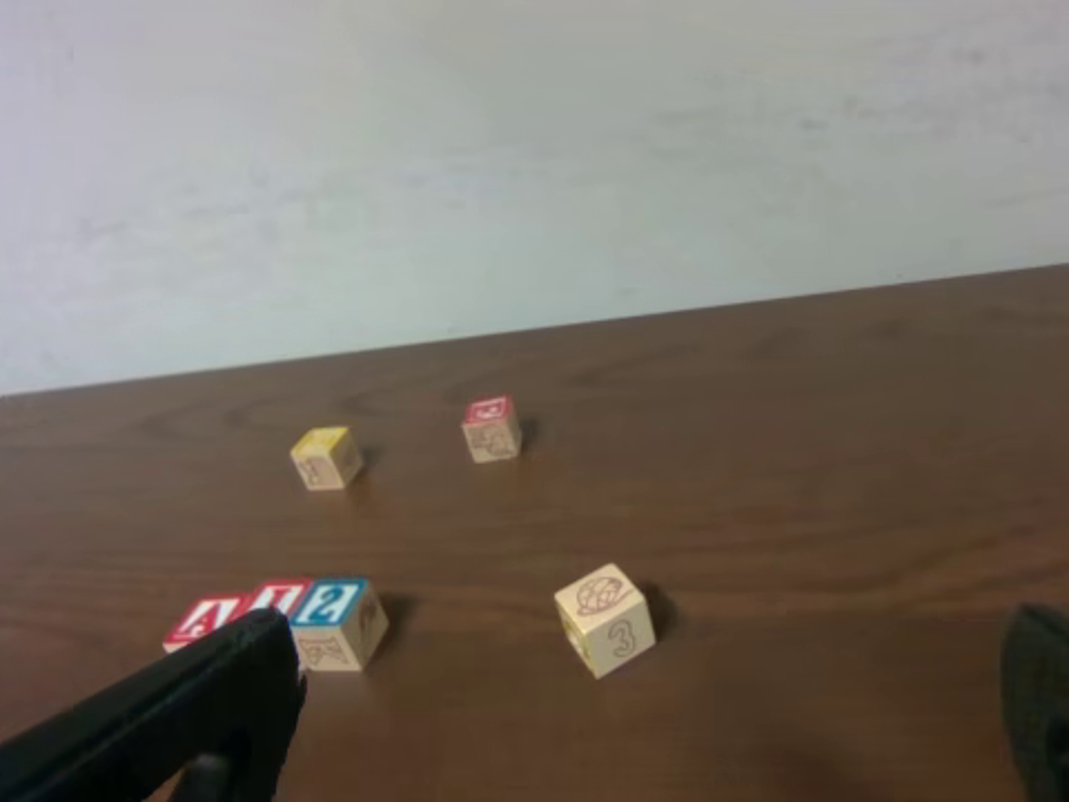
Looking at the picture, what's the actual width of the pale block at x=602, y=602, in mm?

35 millimeters

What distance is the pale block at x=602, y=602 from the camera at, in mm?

303 millimeters

